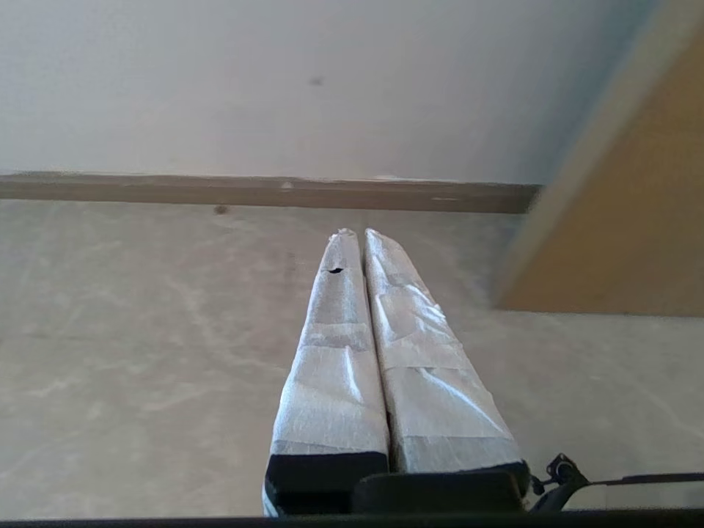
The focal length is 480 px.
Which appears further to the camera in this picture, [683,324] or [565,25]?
[683,324]

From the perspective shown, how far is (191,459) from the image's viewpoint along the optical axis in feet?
2.221

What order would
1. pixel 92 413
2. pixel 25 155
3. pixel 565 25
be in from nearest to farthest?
pixel 565 25, pixel 92 413, pixel 25 155

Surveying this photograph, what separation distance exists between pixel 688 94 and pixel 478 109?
32.7cm

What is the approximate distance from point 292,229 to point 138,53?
0.376m

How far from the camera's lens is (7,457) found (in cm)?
65.6

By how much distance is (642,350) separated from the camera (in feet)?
2.584

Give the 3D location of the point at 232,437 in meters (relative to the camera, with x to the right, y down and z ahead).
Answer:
(-0.179, 0.257, 0.695)

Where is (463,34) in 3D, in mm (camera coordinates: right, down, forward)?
(139, -289, 614)

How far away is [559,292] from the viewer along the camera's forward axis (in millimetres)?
743

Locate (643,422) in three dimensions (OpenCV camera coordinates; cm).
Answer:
(42.9, 23.4, 73.1)

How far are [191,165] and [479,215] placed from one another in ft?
1.748

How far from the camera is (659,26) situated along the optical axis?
1.311 feet

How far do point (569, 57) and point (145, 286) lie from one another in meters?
0.731

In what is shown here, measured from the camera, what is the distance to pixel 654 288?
726 mm

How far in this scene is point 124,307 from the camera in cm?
78.8

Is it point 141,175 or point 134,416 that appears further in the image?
point 141,175

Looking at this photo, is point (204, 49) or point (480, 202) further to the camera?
point (480, 202)

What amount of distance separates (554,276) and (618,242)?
10.2 centimetres

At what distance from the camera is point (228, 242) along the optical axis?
2.826 ft

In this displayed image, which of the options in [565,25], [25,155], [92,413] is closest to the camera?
[565,25]

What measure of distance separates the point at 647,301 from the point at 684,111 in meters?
0.410

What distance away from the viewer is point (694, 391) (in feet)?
2.484
